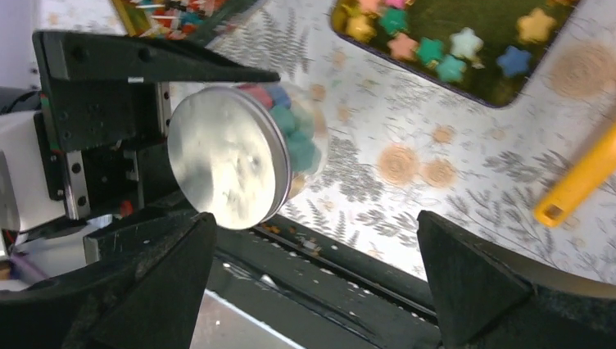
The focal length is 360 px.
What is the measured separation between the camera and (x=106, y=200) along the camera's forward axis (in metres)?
0.229

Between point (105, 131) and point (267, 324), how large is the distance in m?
0.362

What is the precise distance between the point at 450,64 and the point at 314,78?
141 mm

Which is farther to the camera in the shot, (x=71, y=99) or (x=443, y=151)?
(x=443, y=151)

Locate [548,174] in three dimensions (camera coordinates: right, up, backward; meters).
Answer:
(0.213, 0.000, -0.306)

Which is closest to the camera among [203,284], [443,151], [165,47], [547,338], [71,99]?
[547,338]

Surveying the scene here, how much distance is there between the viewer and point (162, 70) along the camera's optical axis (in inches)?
7.97

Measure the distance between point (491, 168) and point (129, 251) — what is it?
31.7 cm

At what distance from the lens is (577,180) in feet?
0.891

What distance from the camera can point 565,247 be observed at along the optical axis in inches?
12.22

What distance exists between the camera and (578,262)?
308mm

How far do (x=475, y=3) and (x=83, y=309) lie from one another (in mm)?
347

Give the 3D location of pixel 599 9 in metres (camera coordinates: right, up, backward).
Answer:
(0.229, 0.130, -0.270)

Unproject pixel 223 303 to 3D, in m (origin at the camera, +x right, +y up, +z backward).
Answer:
(-0.122, -0.185, -0.510)

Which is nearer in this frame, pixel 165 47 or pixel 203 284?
pixel 203 284

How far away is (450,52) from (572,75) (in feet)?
0.325

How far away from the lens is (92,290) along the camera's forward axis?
7.2 cm

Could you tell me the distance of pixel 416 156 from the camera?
13.94 inches

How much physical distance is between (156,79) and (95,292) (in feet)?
0.519

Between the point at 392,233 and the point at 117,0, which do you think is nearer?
the point at 392,233

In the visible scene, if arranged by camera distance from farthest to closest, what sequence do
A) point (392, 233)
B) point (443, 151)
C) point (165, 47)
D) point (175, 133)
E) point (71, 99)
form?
point (392, 233)
point (443, 151)
point (165, 47)
point (175, 133)
point (71, 99)

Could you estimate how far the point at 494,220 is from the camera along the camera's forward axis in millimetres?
333

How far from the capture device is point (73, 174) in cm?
20.0
